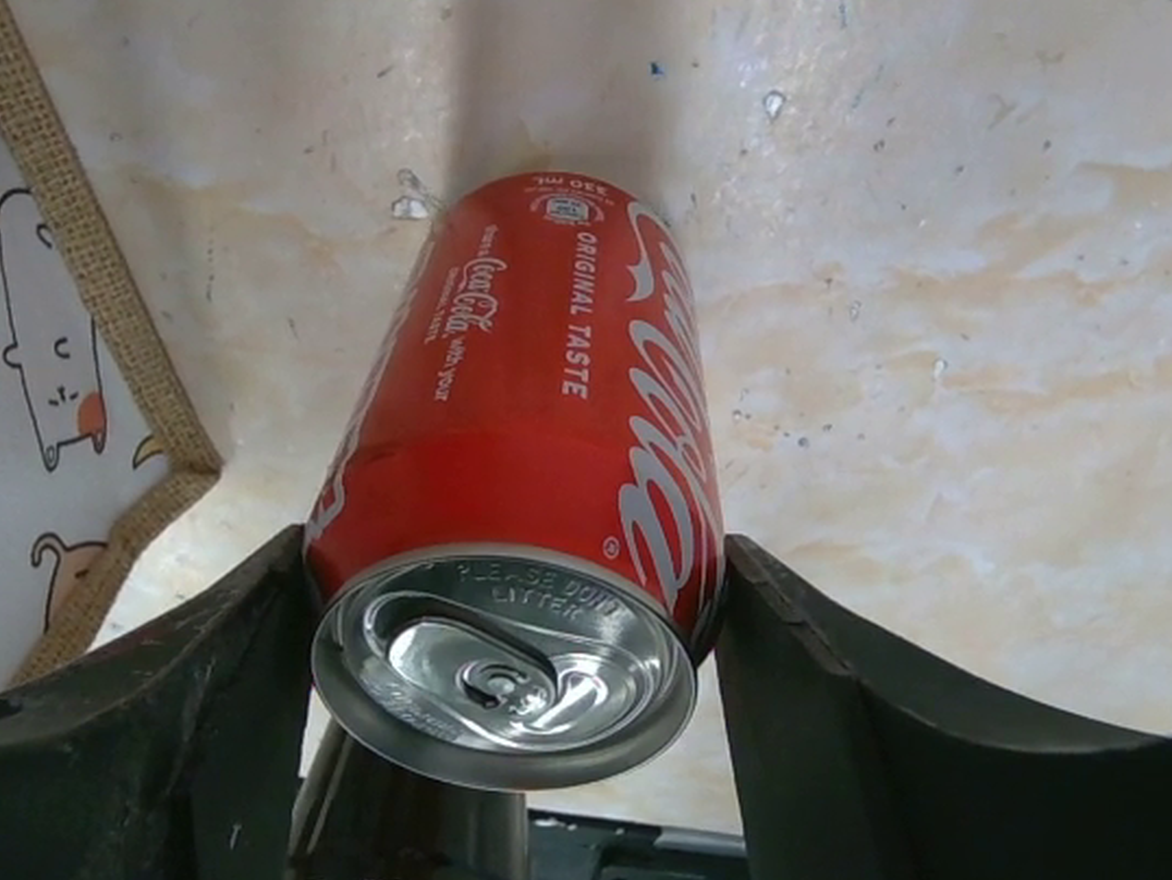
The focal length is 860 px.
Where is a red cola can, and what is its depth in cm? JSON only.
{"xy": [515, 536], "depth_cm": 10.5}
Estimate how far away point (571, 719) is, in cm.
12.2
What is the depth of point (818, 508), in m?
0.250
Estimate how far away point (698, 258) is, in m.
0.204
